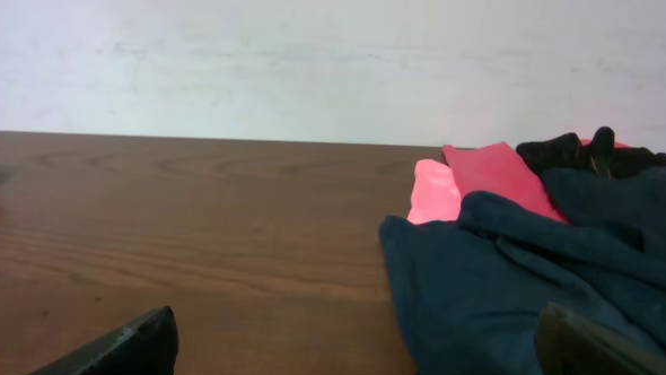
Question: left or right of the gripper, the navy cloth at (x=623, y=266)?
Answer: right

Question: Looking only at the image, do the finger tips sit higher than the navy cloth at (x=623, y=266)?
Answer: no

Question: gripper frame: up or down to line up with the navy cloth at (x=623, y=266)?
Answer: down

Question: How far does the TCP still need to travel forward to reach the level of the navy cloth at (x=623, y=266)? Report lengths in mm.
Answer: 164 mm

